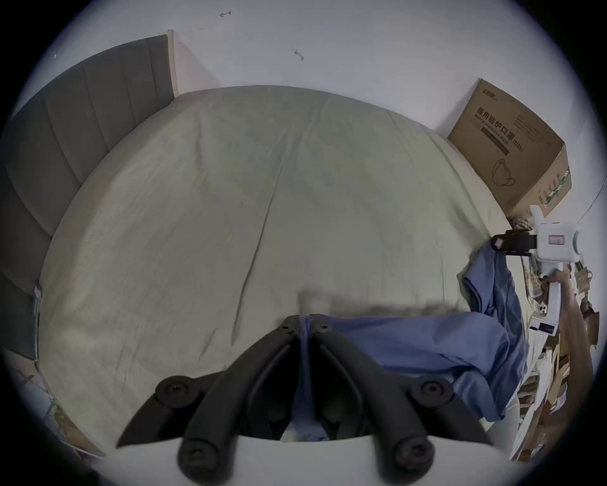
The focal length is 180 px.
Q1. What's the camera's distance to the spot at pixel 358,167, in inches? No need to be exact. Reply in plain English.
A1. From the viewpoint of this photo, the spot at pixel 358,167 is 12 inches away.

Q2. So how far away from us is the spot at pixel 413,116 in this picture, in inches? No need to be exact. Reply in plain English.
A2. The spot at pixel 413,116 is at a depth of 26 inches.

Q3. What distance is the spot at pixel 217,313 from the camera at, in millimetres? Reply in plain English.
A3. In camera coordinates, the spot at pixel 217,313 has a depth of 152 millimetres.

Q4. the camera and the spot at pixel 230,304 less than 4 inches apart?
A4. No.

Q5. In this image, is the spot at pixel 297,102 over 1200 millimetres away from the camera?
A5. No.

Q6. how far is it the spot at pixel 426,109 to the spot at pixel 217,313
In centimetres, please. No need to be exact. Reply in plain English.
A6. The actual distance between the spot at pixel 426,109 and the spot at pixel 217,313 is close to 116 centimetres.

